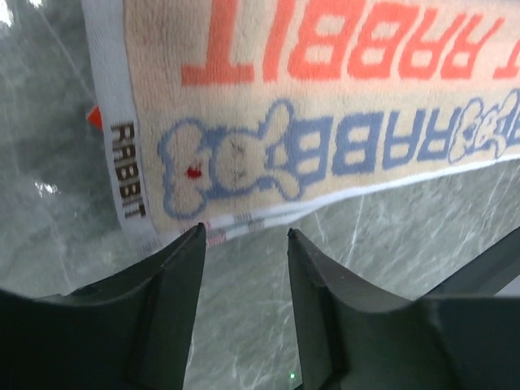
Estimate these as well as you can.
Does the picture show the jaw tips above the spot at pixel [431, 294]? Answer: Yes.
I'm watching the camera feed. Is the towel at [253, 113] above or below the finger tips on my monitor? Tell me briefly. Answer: In the picture, the towel at [253, 113] is above the finger tips.
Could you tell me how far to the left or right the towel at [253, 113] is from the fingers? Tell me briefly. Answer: Close to 0.1 in to the right.
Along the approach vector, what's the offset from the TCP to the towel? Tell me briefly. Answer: Something like 2.1 in.
